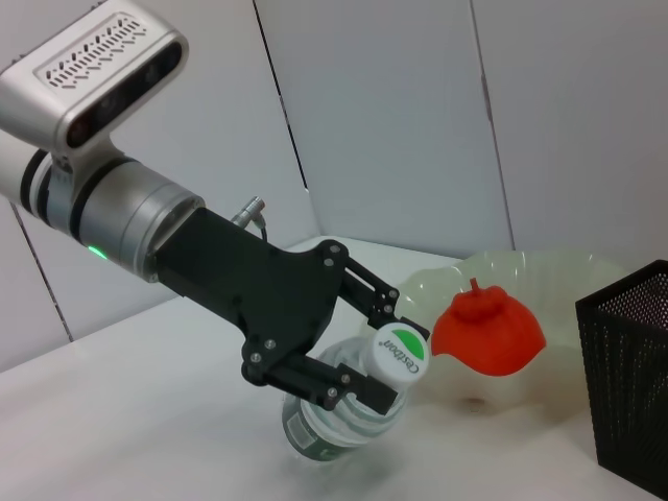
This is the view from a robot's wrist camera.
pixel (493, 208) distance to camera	713 millimetres
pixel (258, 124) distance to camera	958 millimetres
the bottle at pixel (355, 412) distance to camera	353 millimetres
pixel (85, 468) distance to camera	539 millimetres
